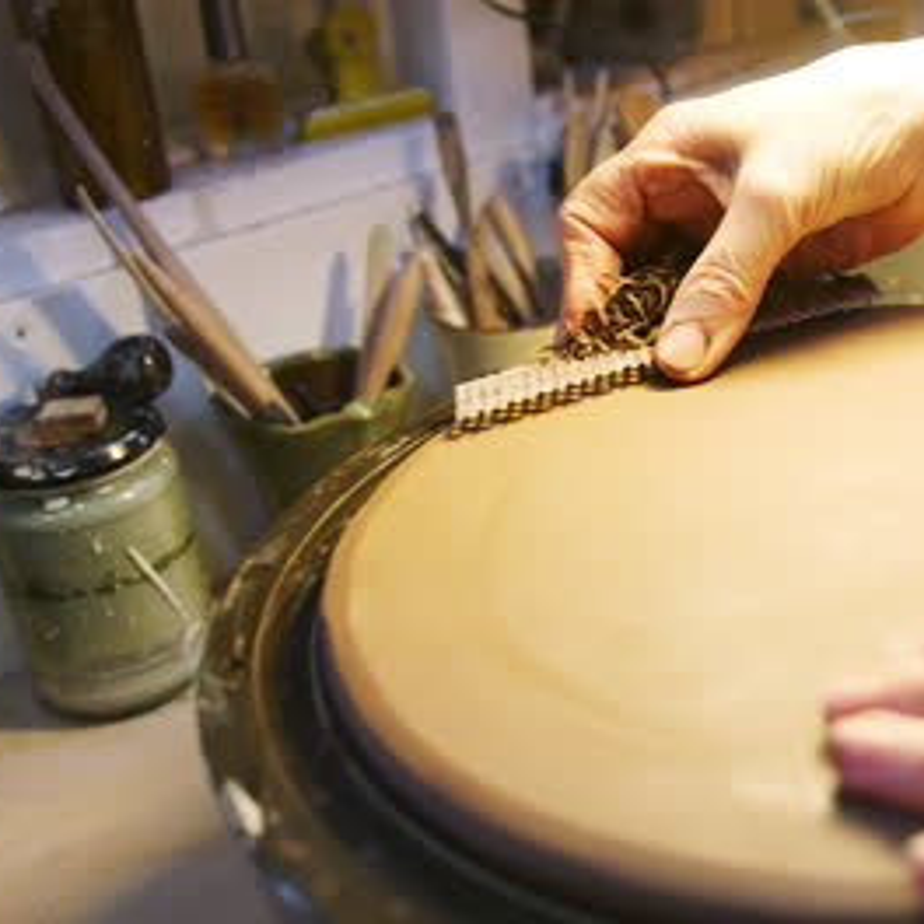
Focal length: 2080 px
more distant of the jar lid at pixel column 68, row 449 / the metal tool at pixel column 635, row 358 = the jar lid
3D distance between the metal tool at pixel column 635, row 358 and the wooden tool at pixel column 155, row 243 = 0.323m
